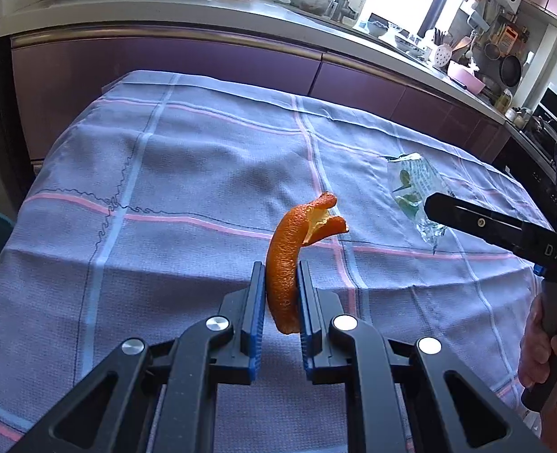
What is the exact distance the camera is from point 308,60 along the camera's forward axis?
560 mm

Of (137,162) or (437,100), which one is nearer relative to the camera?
(137,162)

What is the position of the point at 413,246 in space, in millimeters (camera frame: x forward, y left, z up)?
(244, -129, -21)

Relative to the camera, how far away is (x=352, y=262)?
208 millimetres

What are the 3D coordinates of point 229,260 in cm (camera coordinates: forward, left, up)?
(17.2, 3.1, -2.2)

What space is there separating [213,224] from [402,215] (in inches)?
7.59

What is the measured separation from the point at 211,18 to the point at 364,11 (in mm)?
939

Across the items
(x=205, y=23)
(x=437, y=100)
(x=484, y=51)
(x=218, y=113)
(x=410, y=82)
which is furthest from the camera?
(x=484, y=51)

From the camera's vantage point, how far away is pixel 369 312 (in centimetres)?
18.2

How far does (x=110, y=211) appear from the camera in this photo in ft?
0.539

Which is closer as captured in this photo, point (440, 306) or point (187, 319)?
point (187, 319)

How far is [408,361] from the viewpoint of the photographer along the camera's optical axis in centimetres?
6.9

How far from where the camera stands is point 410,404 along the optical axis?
6.1 cm

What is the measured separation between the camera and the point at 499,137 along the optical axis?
3.879 feet

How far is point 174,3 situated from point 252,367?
1.836 feet

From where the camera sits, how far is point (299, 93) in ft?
2.053

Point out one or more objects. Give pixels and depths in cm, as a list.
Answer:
- curled orange peel (291, 255): 12.2 cm
- checked tablecloth (185, 178): 20.5 cm
- purple counter (230, 57): 49.1 cm

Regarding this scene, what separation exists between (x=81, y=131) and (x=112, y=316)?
170 mm
